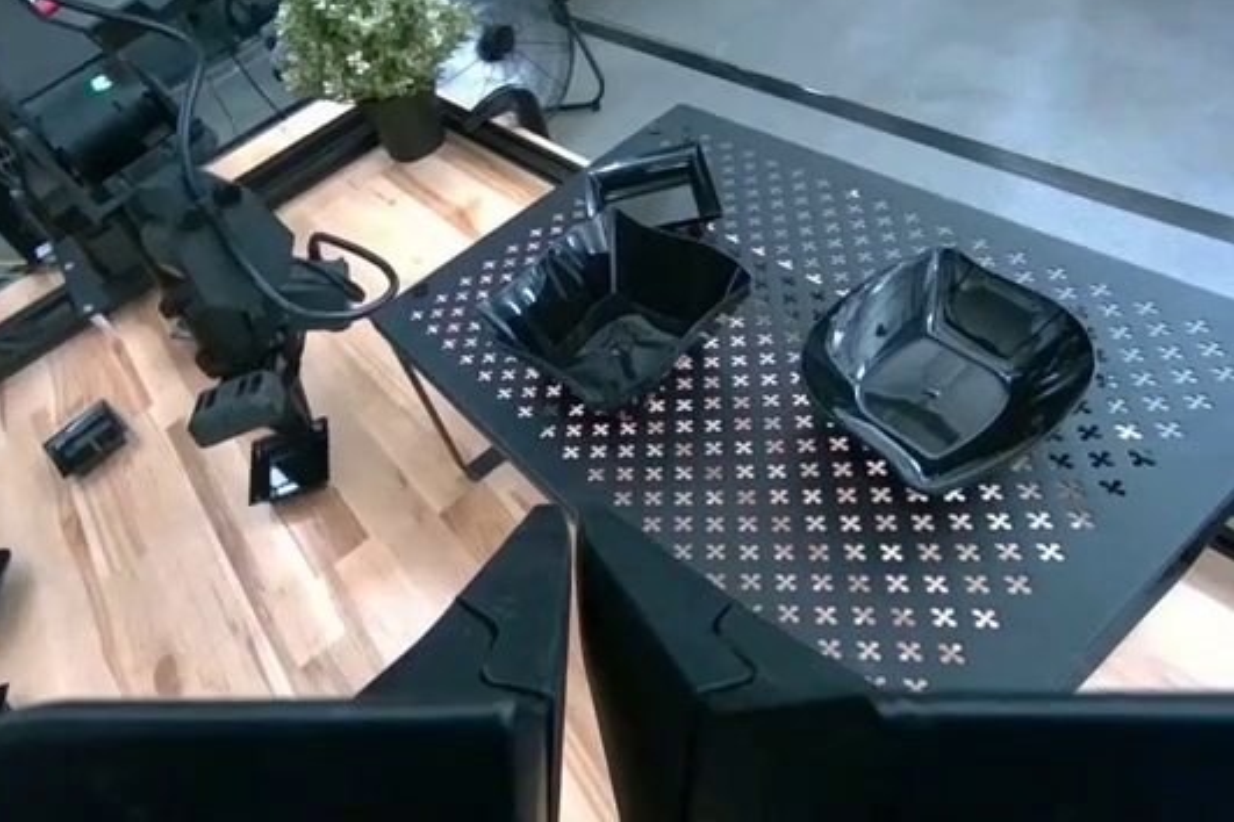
Tell me if the glossy black plate at (x=949, y=361) would slide into a 3 cm opening without touching the sides. Yes or no?
Answer:
no
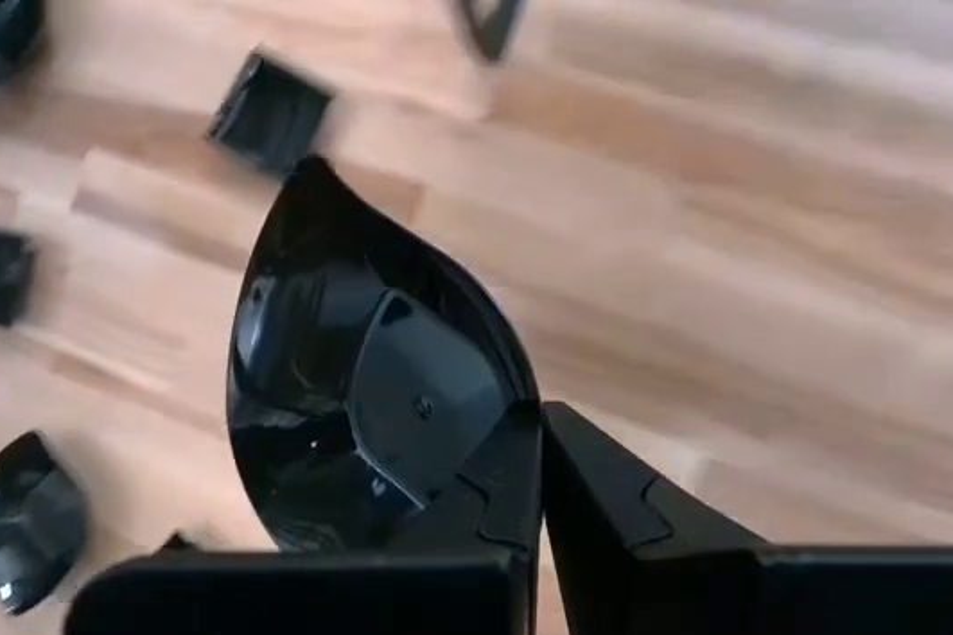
Tell me if the black glossy mini plate at (x=270, y=115) would slide into a 3.7 cm opening without touching the sides. Yes or no?
Answer:
no
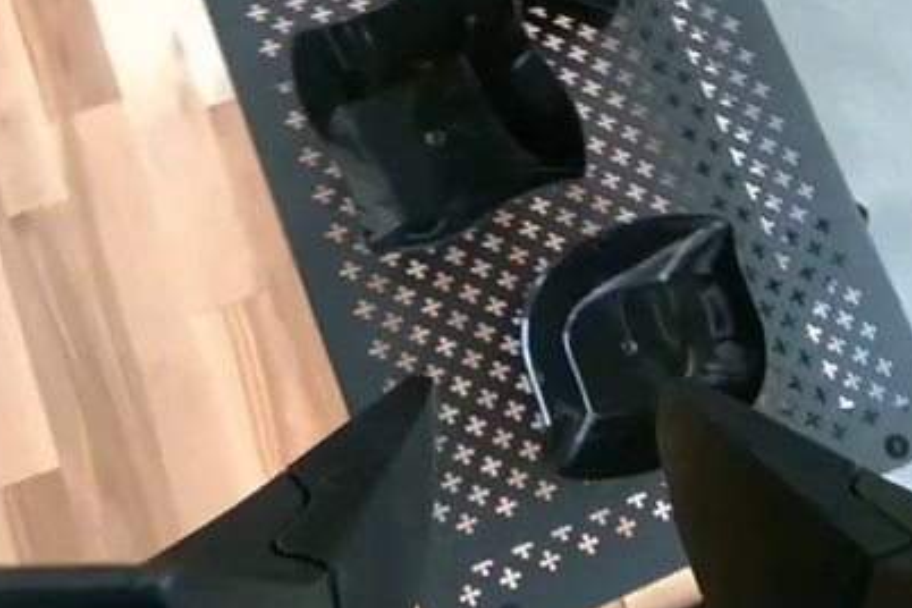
Tell me if the glossy black wavy-rimmed mini plate at (x=436, y=103) would slide into a 4.6 cm opening without touching the sides. Yes or no?
Answer:
no
